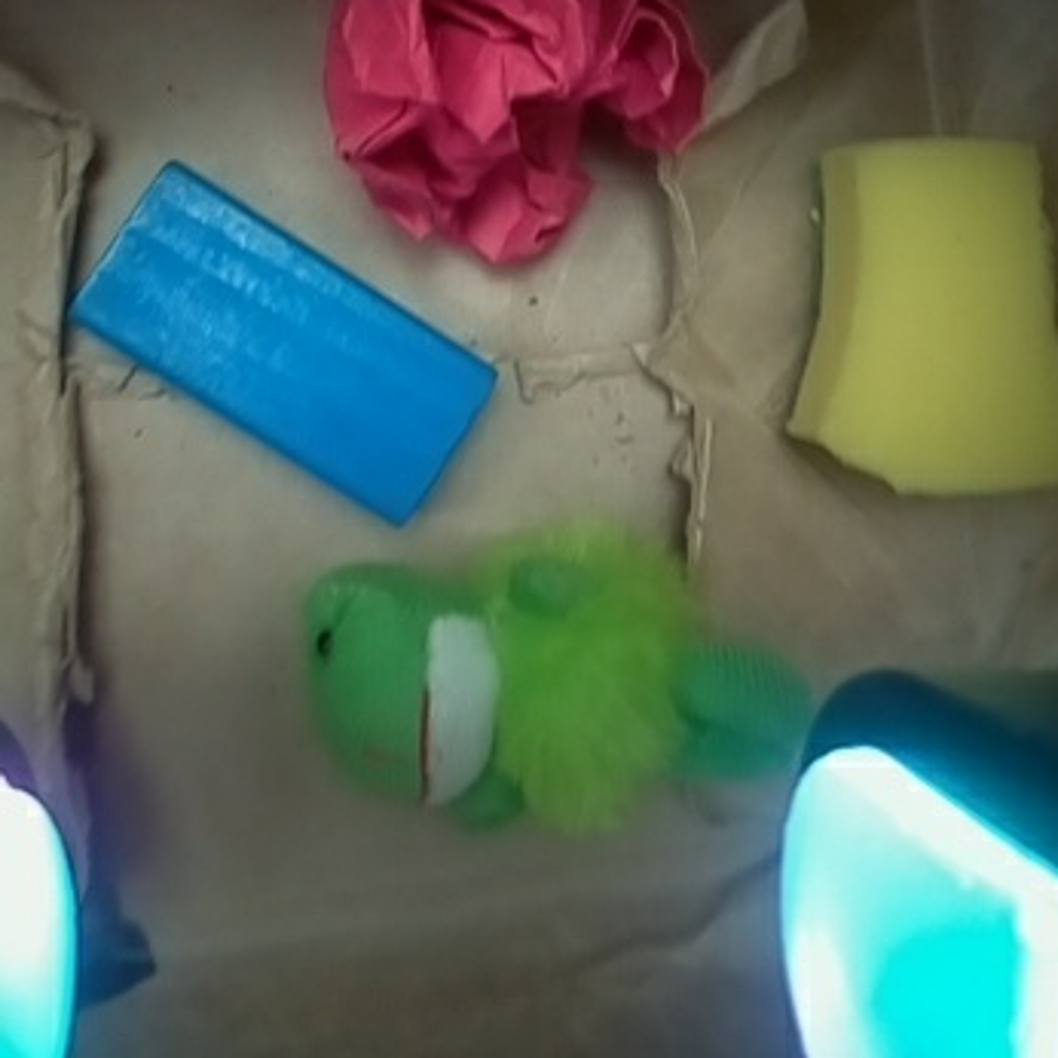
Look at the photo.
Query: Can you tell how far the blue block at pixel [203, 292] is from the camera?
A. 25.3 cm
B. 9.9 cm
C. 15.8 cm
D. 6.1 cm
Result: C. 15.8 cm
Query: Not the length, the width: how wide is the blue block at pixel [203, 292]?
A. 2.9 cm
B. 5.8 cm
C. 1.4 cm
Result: A. 2.9 cm
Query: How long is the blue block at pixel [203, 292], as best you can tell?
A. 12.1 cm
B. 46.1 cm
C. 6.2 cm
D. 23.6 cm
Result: C. 6.2 cm
